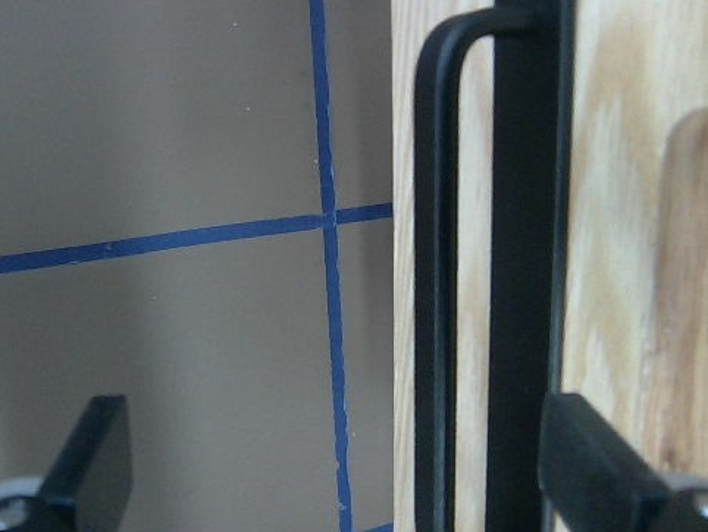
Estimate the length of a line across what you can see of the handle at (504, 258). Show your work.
Physical size ≈ 4.4 cm
Edge pixels: (415, 256), (565, 261)
Size in the image = sqrt((565 - 415)^2 + (261 - 256)^2) = 150 px
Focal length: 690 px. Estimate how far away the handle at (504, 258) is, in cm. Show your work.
Depth = focal length * physical size / size in the image = 690 * 4.4 / 150 = 20.2 cm
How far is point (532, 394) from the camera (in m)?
0.216
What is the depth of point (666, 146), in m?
0.173
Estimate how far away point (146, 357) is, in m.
0.423
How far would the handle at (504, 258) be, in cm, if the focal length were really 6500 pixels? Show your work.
Depth = focal length * physical size / size in the image = 6500 * 4.4 / 150 = 190.7 cm
